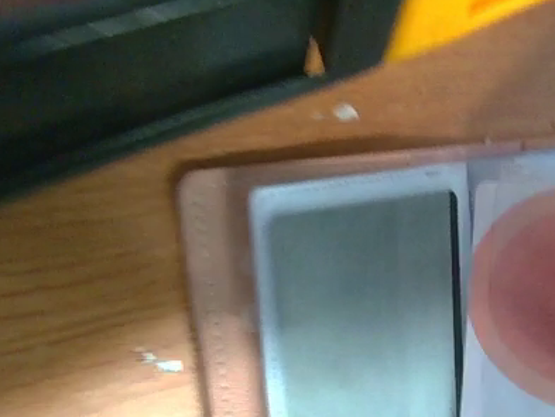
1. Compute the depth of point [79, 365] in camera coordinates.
11.7 centimetres
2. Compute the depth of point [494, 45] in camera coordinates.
15.6 centimetres
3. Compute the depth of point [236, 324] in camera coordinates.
12.7 centimetres
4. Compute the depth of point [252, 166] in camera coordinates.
12.9 centimetres
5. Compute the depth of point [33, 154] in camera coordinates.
8.2 centimetres
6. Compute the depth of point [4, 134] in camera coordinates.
7.8 centimetres
